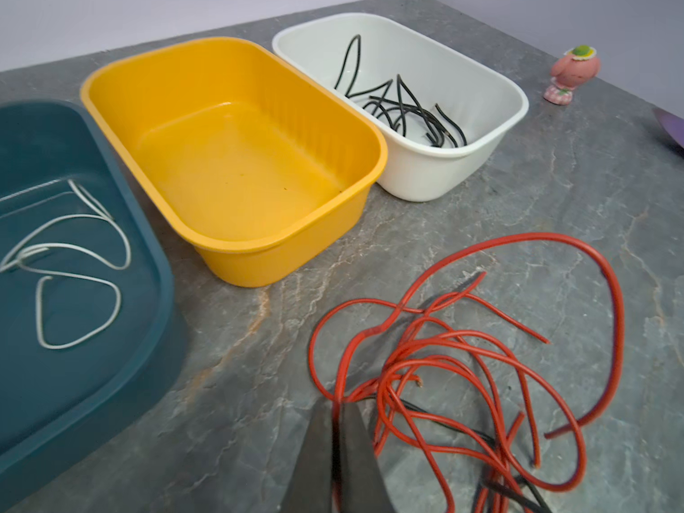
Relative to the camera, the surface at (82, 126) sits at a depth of 224 mm.
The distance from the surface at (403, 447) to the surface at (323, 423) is 123 mm.
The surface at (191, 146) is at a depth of 298 mm.
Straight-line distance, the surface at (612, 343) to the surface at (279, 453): 245 mm.
